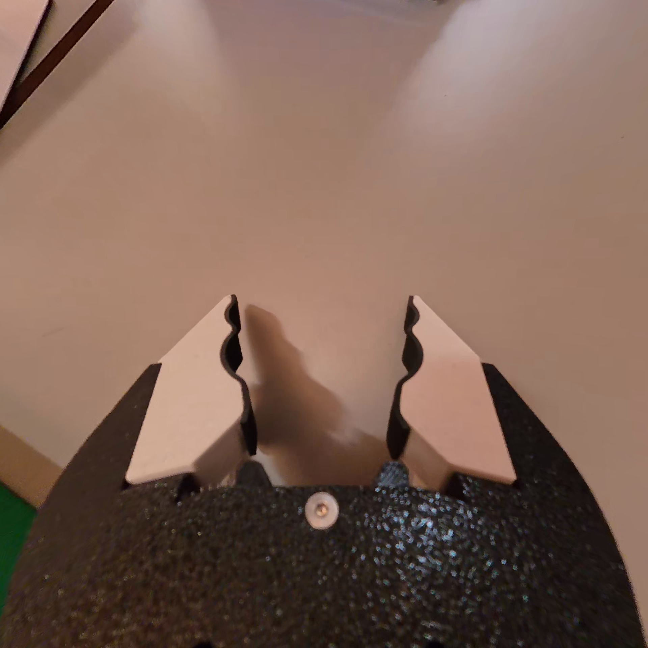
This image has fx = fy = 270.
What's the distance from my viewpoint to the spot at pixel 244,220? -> Approximately 17.8 cm.
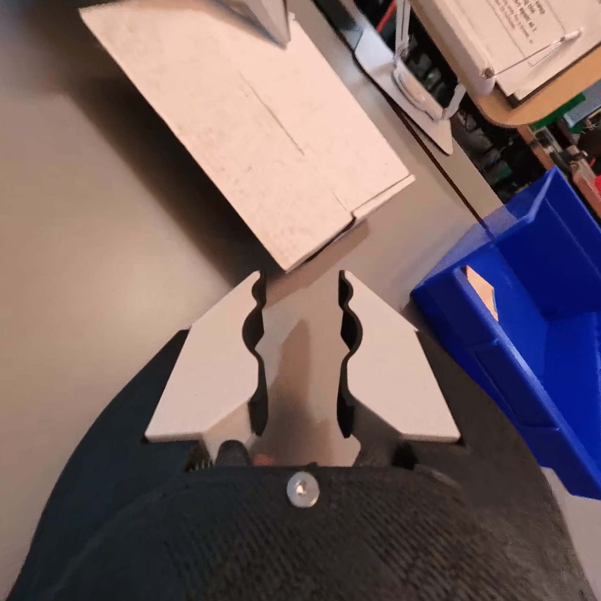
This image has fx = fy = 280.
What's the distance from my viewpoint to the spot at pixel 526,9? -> Approximately 29.6 cm.
